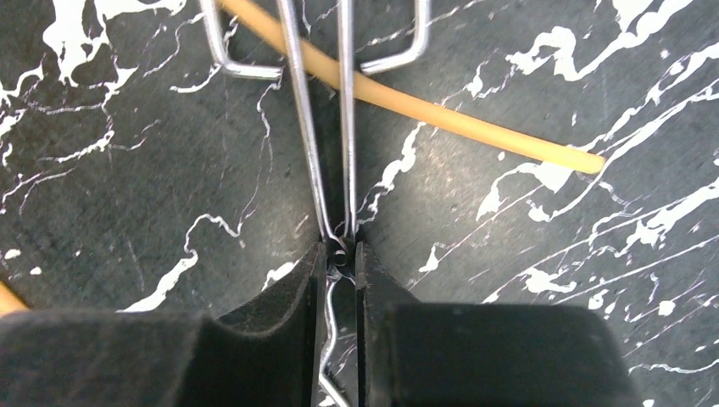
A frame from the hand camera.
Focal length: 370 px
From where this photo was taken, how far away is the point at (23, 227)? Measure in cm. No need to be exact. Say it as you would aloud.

sixteen centimetres

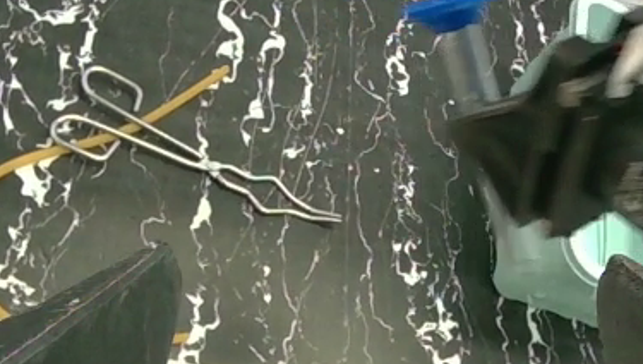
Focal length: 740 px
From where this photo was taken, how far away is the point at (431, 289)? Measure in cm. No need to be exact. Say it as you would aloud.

sixty-six centimetres

